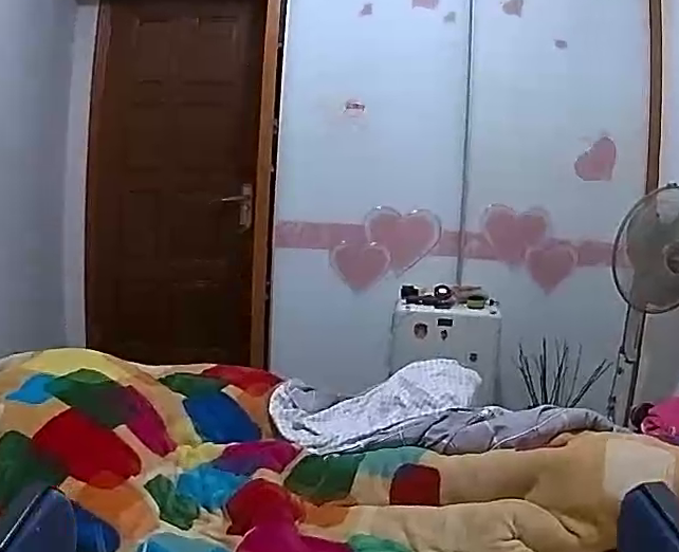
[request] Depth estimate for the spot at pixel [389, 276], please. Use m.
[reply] 2.44m
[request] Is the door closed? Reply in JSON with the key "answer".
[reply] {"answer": "yes"}
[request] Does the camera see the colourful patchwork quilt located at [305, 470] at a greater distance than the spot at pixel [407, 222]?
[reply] no
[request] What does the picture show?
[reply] A bedroom with a colourful patchwork blanket spread in the foreground, and a brown door, a white wardrobe with pink hearts and a standing fan behind it.
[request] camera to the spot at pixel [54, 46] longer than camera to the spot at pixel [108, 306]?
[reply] no
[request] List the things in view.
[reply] A multicoloured blanket, a white patterned cloth, grey fabric, a brown door, a wardrobe with heart designs, a white cabinet with small items on top, dark thin sticks, a fan, something pink, and two dark gripper tips.
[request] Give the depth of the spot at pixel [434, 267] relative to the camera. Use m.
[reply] 2.43m
